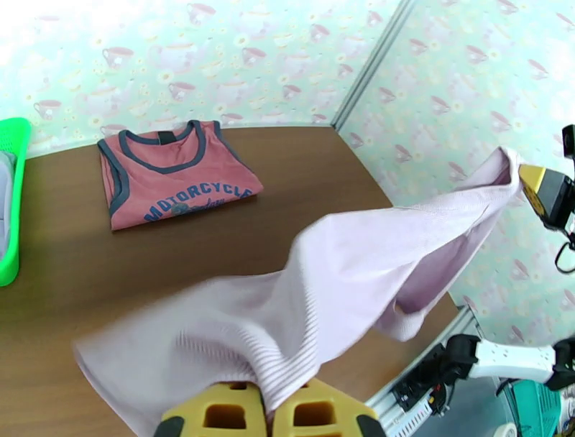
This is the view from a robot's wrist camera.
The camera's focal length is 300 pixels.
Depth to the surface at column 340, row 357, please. Roughly 0.494 meters
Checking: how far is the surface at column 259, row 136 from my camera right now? Roughly 0.771 meters
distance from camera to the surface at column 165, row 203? Roughly 0.530 meters
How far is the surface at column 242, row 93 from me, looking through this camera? Roughly 0.727 meters
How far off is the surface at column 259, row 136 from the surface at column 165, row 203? Roughly 0.348 meters
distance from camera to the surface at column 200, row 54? Roughly 0.574 meters
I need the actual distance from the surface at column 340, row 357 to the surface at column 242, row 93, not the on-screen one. Roughly 0.652 meters
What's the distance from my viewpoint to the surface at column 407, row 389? Roughly 0.486 meters
